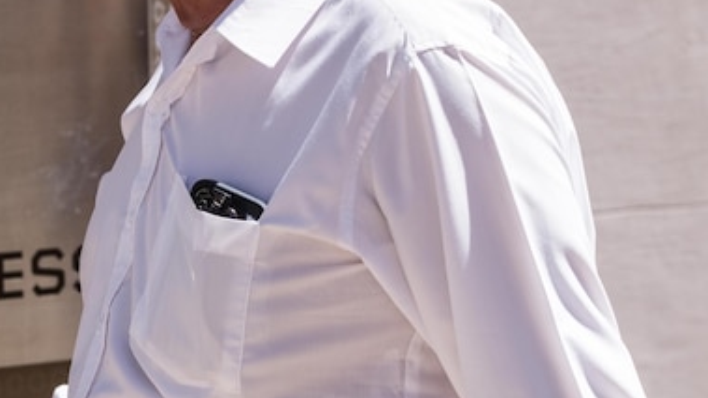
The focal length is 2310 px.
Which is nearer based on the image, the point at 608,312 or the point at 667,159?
the point at 608,312

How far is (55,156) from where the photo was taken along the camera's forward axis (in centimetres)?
414

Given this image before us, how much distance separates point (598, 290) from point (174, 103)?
55 cm

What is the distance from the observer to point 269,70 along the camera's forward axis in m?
2.43

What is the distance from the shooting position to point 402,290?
2.29m

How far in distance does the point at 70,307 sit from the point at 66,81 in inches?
16.3

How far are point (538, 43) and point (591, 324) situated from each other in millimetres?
2445

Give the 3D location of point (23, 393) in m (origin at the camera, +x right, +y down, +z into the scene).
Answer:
(-0.60, 0.35, 4.23)

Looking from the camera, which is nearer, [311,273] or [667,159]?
[311,273]

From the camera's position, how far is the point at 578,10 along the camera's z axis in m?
4.69

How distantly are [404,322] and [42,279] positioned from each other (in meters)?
1.94

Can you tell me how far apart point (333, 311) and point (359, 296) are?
3 centimetres

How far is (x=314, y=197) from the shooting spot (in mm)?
2320

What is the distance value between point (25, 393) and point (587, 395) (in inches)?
86.4

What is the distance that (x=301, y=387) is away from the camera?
235cm

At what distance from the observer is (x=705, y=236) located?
488 cm

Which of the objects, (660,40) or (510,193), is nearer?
(510,193)

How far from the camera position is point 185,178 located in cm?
246

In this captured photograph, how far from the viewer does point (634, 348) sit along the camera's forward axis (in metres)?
4.85

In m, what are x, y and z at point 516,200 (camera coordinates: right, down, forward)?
(0.16, 0.00, 2.23)

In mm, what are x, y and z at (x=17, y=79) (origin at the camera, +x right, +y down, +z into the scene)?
(-597, -212, 4092)
